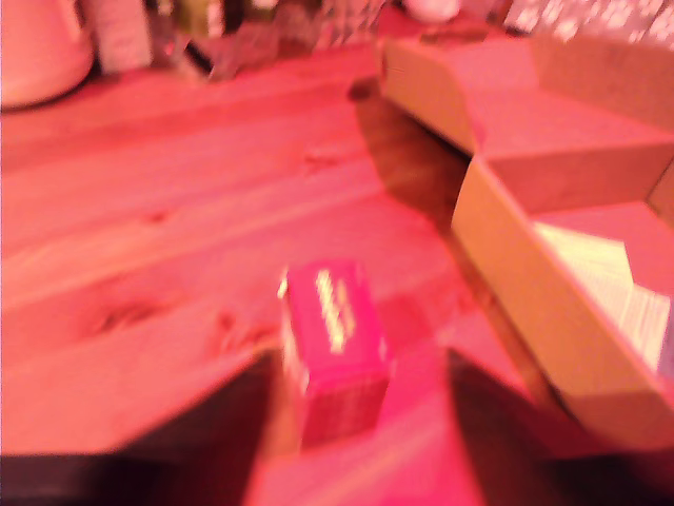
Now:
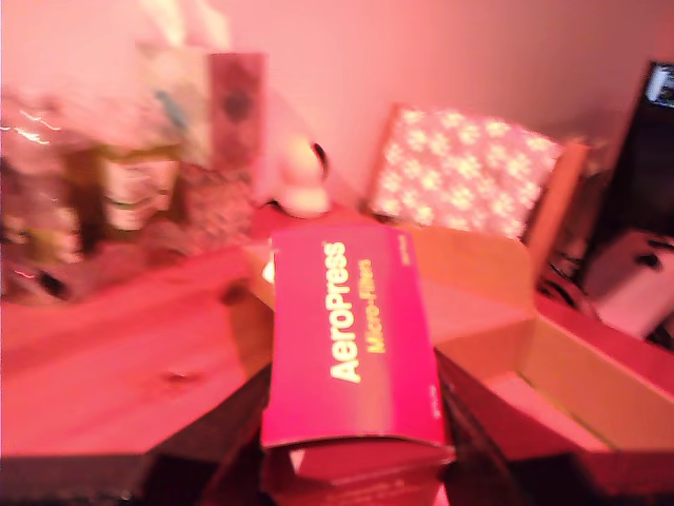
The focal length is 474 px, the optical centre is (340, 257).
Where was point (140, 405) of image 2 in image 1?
[284, 176]
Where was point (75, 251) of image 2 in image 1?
[217, 22]
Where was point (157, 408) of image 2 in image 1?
[299, 181]
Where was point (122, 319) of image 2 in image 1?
[258, 102]
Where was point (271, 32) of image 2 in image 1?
out of view
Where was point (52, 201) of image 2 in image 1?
out of view
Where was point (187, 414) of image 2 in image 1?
[326, 189]
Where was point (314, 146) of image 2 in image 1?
out of view
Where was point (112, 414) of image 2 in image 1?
[262, 180]
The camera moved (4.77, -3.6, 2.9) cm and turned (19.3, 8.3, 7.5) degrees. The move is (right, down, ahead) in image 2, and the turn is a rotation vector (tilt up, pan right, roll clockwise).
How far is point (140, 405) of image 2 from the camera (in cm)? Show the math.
Match in image 1: (284, 176)
Lens distortion: small
With the camera's turn undone = (284, 176) rotated by (-19.3, -8.3, -7.5) degrees = (212, 350)
Disparity in x = 212 - 140 = 72 px
Pixels from centre = 212 - 340 = -128 px
Depth = (focal length * move right - pixels from centre * move ahead) / disparity = (474 * 4.77 - (-128) * 2.9) / 72 = (2260.98 - (-371.2)) / 72 = 2632.18 / 72 = 36.6 cm
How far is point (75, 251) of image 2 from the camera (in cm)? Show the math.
Match in image 1: (217, 22)
Lens distortion: small
With the camera's turn undone = (217, 22) rotated by (-19.3, -8.3, -7.5) degrees = (137, 212)
Disparity in x = 137 - 75 = 62 px
Pixels from centre = 137 - 340 = -203 px
Depth = (focal length * move right - pixels from centre * move ahead) / disparity = (474 * 4.77 - (-203) * 2.9) / 62 = (2260.98 - (-588.7)) / 62 = 2849.68 / 62 = 46.0 cm
